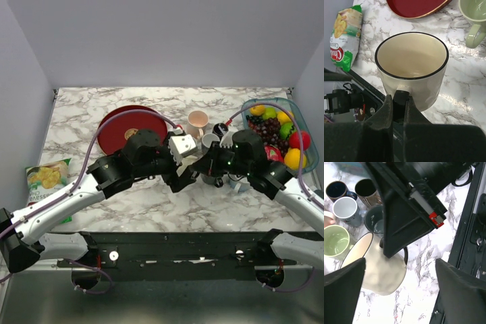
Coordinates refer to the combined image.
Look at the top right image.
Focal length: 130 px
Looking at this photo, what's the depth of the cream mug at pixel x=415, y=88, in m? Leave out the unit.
0.142
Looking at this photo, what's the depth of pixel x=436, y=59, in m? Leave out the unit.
0.180
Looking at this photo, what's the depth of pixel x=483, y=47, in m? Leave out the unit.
0.283
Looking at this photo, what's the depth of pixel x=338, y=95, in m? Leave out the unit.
0.460
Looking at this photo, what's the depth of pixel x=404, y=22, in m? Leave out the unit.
0.425
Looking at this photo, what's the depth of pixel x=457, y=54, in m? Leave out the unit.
0.320
